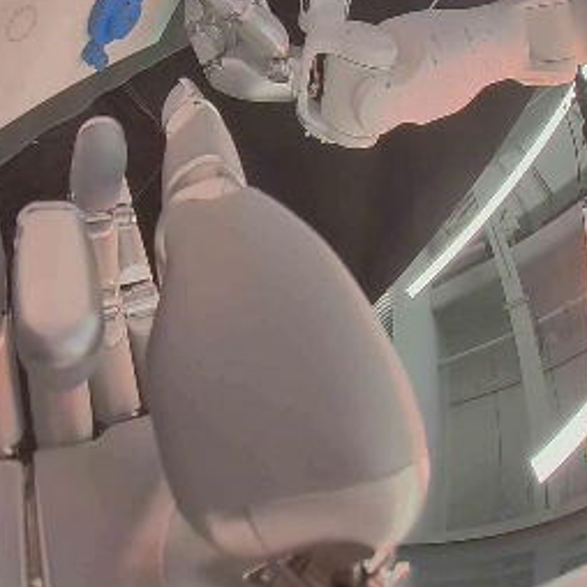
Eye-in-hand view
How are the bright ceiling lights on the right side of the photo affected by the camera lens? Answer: They look curved or slanted because of the wide-angle lens distortion.
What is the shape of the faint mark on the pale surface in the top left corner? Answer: A rounded outline, like a circle
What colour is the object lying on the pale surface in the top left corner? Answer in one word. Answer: Blue
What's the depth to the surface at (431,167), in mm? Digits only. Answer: 1185
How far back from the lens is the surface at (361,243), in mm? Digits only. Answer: 1309
